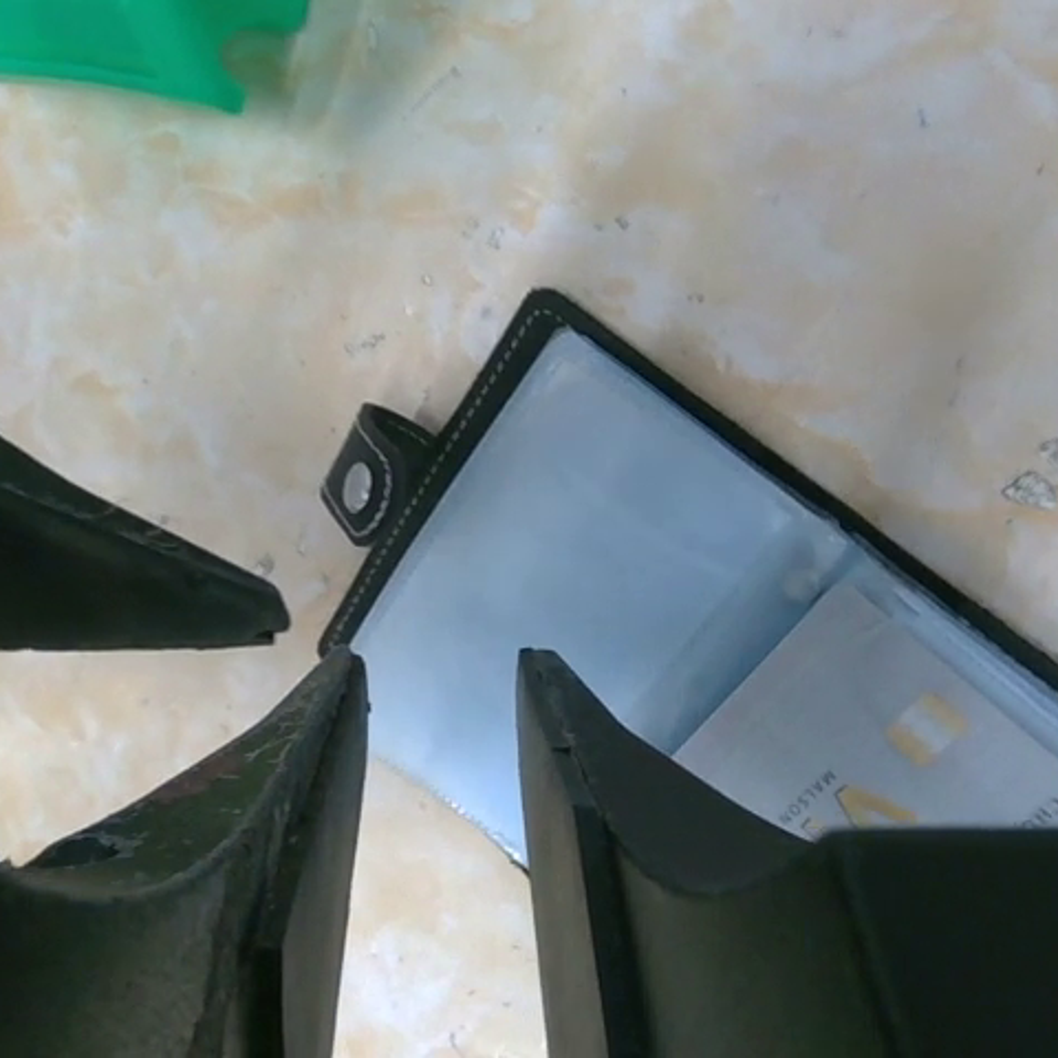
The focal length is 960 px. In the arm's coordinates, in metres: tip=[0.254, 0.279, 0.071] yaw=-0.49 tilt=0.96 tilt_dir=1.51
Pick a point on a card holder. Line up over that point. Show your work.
Card holder: at (596, 530)
Spot straight below the gripper: (571, 631)
Offset right in the picture: about 0.005 m
Offset up in the picture: about 0.020 m
Picture right, in the arm's axes = (cos(yaw), sin(yaw)) = (cos(-0.49), sin(-0.49)) = (0.882, -0.471)
Picture up, in the arm's axes = (-sin(yaw), cos(yaw)) = (0.471, 0.882)
Move = offset right * picture right + offset up * picture up = 0.005 * (0.882, -0.471) + 0.020 * (0.471, 0.882) = (0.014, 0.015) m
New position = tip + move = (0.254, 0.279) + (0.014, 0.015) = (0.268, 0.294) m
Length of the move = sqrt(0.014^2 + 0.015^2) = 0.021 m
Lined up to begin with (within 0.02 m)? 0.021 >= 0.02, so no
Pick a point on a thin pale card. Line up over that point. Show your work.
Thin pale card: at (856, 739)
Spot straight below the gripper: (571, 631)
Offset right in the picture: about 0.054 m
Offset up in the picture: about -0.016 m
Picture right, in the arm's axes = (cos(yaw), sin(yaw)) = (cos(-0.49), sin(-0.49)) = (0.882, -0.471)
Picture up, in the arm's axes = (-sin(yaw), cos(yaw)) = (0.471, 0.882)
Move = offset right * picture right + offset up * picture up = 0.054 * (0.882, -0.471) + (-0.016) * (0.471, 0.882) = (0.040, -0.040) m
New position = tip + move = (0.254, 0.279) + (0.040, -0.040) = (0.294, 0.239) m
Length of the move = sqrt(0.040^2 + (-0.040)^2) = 0.057 m
Lined up to begin with (within 0.02 m)? 0.057 >= 0.02, so no
